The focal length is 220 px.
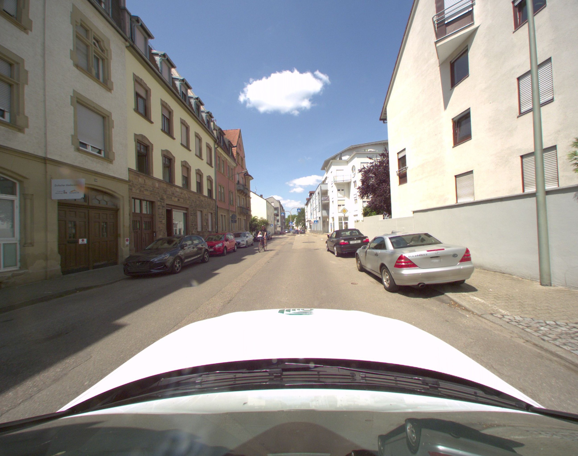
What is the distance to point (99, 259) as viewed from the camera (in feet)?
31.8

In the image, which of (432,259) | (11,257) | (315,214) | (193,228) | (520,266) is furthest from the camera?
(315,214)

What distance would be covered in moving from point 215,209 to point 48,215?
15.2 meters

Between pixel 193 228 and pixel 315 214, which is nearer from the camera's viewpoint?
pixel 193 228

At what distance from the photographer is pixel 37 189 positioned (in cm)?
727

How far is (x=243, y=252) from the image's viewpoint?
15498mm

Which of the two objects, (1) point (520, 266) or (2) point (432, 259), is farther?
(1) point (520, 266)

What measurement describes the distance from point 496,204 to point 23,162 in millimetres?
14118

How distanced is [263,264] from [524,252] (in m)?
7.79

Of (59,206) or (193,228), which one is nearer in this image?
(59,206)

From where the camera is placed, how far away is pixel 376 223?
46.5 feet

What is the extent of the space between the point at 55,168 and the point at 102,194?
7.45 ft

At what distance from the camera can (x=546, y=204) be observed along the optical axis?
4.53 metres

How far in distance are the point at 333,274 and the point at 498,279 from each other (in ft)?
13.2

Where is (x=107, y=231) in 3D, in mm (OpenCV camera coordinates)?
(-8728, 207, 10176)

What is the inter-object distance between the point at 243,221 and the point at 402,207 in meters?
24.9

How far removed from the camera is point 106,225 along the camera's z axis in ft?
35.1

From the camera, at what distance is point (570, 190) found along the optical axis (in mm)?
4169

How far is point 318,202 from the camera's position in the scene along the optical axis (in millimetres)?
49897

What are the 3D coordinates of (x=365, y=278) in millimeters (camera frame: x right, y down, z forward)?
(2118, 1492, 6326)

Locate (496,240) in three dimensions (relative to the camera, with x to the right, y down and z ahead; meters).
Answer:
(5.39, 0.37, 5.73)

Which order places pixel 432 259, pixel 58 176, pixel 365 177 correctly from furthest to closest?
1. pixel 365 177
2. pixel 58 176
3. pixel 432 259

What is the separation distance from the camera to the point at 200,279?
22.5 feet
